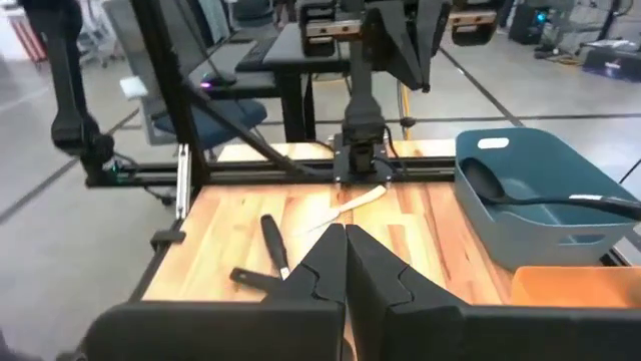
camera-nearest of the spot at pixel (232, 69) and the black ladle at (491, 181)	the black ladle at (491, 181)
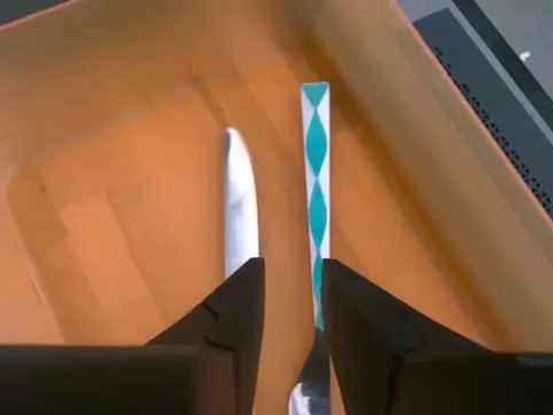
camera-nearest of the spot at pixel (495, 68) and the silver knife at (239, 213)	the silver knife at (239, 213)
